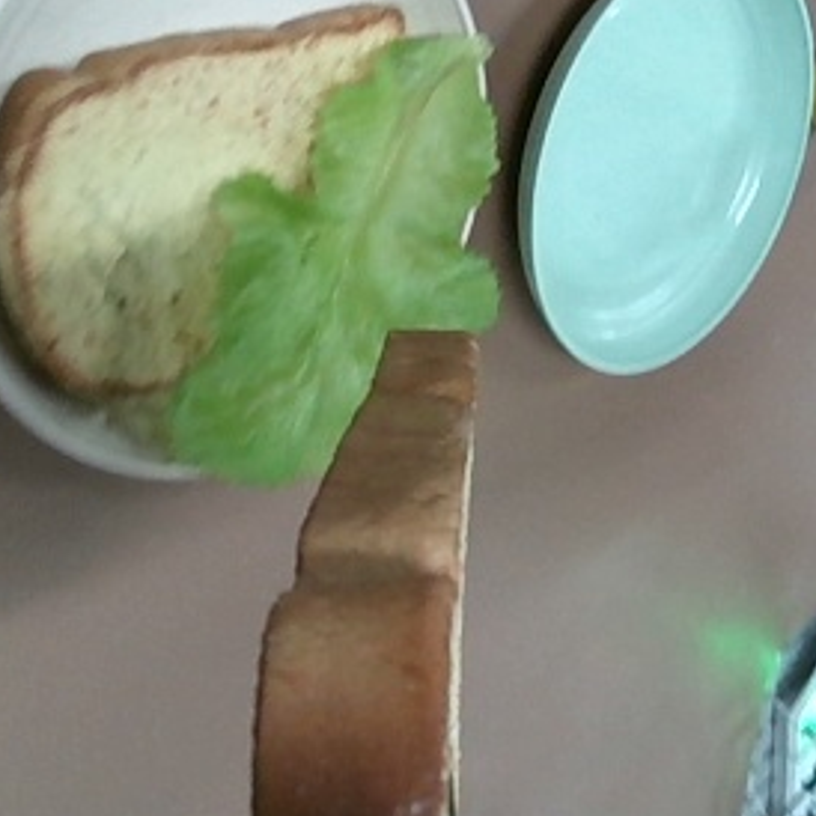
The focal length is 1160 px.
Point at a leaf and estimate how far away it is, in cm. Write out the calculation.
Location: (355, 257)
Edges: (171, 419), (496, 130)
Size in the image = sqrt((496 - 171)**2 + (419 - 130)**2) = 435 px
Real size ~ 15.5 cm
Depth = focal length * real size / size in the image = 1160 * 15.5 / 435 = 41.3 cm
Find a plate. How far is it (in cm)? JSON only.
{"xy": [665, 144], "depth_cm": 55.0}
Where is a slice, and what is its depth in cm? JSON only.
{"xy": [111, 153], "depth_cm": 33.6}
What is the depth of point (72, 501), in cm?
39.7
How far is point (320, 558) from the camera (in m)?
0.125
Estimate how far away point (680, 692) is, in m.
0.805
